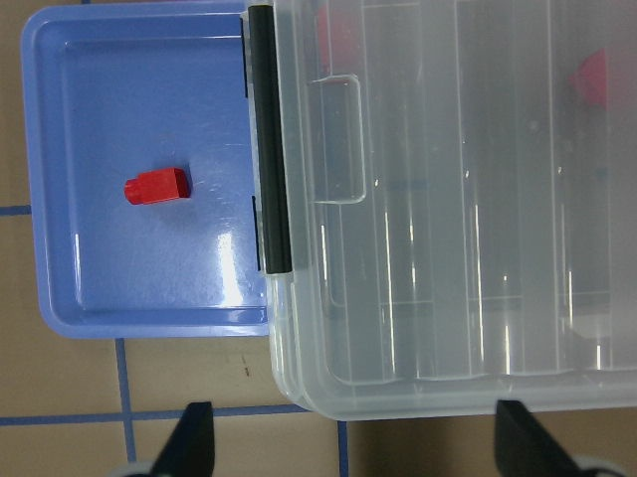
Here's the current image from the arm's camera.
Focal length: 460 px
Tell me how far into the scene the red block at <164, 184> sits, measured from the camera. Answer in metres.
0.457 metres
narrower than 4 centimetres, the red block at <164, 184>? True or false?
true
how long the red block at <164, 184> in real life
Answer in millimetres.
61 millimetres
